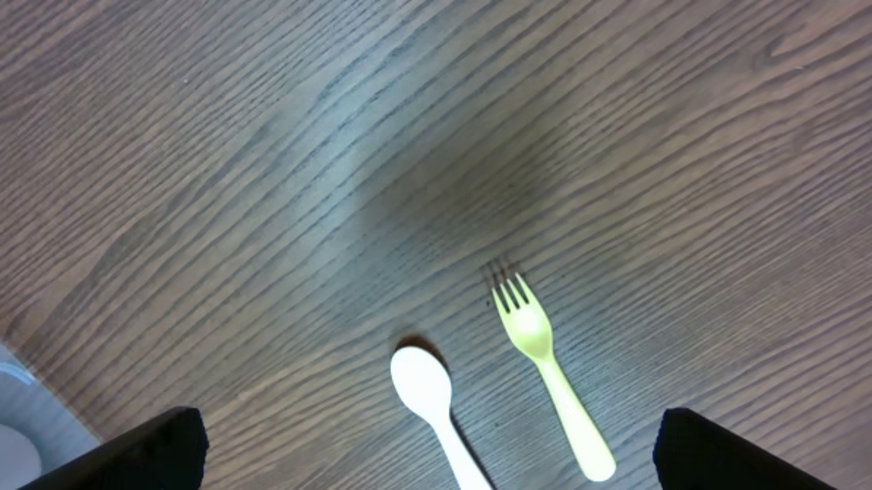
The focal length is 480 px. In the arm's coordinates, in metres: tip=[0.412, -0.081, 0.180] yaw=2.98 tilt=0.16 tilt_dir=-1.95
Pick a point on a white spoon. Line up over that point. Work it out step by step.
White spoon: at (449, 424)
Going straight down, the gripper lands at: (413, 234)
Offset right in the picture ≈ 0.023 m
Offset up in the picture ≈ -0.123 m
Picture right, in the arm's axes = (cos(yaw), sin(yaw)) = (cos(2.98), sin(2.98)) = (-0.987, 0.161)
Picture up, in the arm's axes = (-sin(yaw), cos(yaw)) = (-0.161, -0.987)
Move = offset right × picture right + offset up × picture up = 0.023 × (-0.987, 0.161) + (-0.123) × (-0.161, -0.987) = (-0.003, 0.125) m
Goal = tip + move = (0.412, -0.081) + (-0.003, 0.125) = (0.409, 0.044) m
Length of the move = √((-0.003)² + 0.125²) = 0.125 m
Lined up before moving (within 0.02 m)? 0.125 ≥ 0.02, so no
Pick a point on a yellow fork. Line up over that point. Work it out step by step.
Yellow fork: at (552, 372)
Going straight down, the gripper lands at: (413, 234)
Offset right in the picture ≈ 0.085 m
Offset up in the picture ≈ -0.083 m
Picture right, in the arm's axes = (cos(yaw), sin(yaw)) = (cos(2.98), sin(2.98)) = (-0.987, 0.161)
Picture up, in the arm's axes = (-sin(yaw), cos(yaw)) = (-0.161, -0.987)
Move = offset right × picture right + offset up × picture up = 0.085 × (-0.987, 0.161) + (-0.083) × (-0.161, -0.987) = (-0.071, 0.096) m
Goal = tip + move = (0.412, -0.081) + (-0.071, 0.096) = (0.341, 0.015) m
Length of the move = √((-0.071)² + 0.096²) = 0.119 m
Lined up before moving (within 0.02 m)? 0.119 ≥ 0.02, so no
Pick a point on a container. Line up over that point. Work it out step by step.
Container: at (3, 424)
Going straight down, the gripper lands at: (413, 234)
Offset right in the picture ≈ -0.267 m
Offset up in the picture ≈ -0.128 m
Picture right, in the arm's axes = (cos(yaw), sin(yaw)) = (cos(2.98), sin(2.98)) = (-0.987, 0.161)
Picture up, in the arm's axes = (-sin(yaw), cos(yaw)) = (-0.161, -0.987)
Move = offset right × picture right + offset up × picture up = -0.267 × (-0.987, 0.161) + (-0.128) × (-0.161, -0.987) = (0.284, 0.083) m
Goal = tip + move = (0.412, -0.081) + (0.284, 0.083) = (0.696, 0.002) m
Length of the move = √(0.284² + 0.083²) = 0.296 m
Lined up before moving (within 0.02 m)? 0.296 ≥ 0.02, so no
